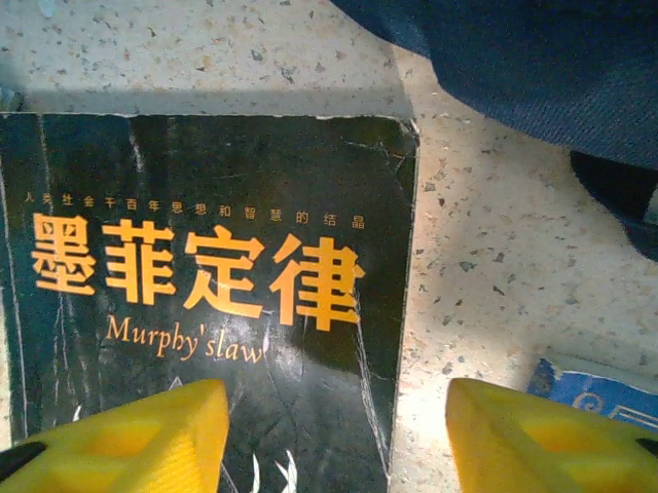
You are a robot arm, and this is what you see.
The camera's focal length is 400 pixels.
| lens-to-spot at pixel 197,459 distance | 75 mm |
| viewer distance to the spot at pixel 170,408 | 75 mm |
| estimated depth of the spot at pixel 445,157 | 119 mm |
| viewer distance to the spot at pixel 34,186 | 135 mm |
